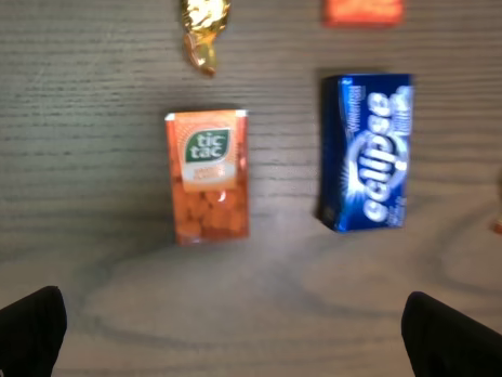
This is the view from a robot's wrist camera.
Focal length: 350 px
After rotating the image 360 degrees, does the blue pack seen at (367, 151) appear to the left of the gold sweet seen at (201, 13)?
No
When the blue pack seen at (367, 151) is pulled away from the gold sweet seen at (201, 13), which side of the blue pack seen at (367, 151) goes first, left or right?
Right
Treating the image as a 2D array with row 0 at the bottom, is the gold sweet seen at (201, 13) in a lower-numbered row than the blue pack seen at (367, 151)?
No
Which is nearer to bumping into the top border of the picture: the gold sweet seen at (201, 13) or the blue pack seen at (367, 151)?
The gold sweet
